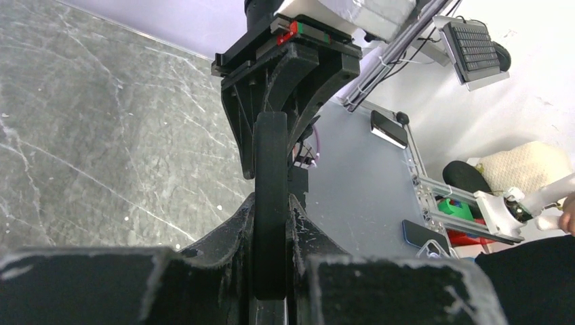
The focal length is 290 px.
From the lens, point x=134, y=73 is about 65.4 cm away.
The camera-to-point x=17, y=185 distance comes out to 43.7 cm.
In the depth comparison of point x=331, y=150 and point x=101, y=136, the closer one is point x=101, y=136.
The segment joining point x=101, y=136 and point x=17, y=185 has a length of 14.6 cm.
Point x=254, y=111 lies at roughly 23.6 cm from the camera.
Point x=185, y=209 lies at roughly 53.5 cm from the camera.
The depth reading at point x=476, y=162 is 156.8 cm.
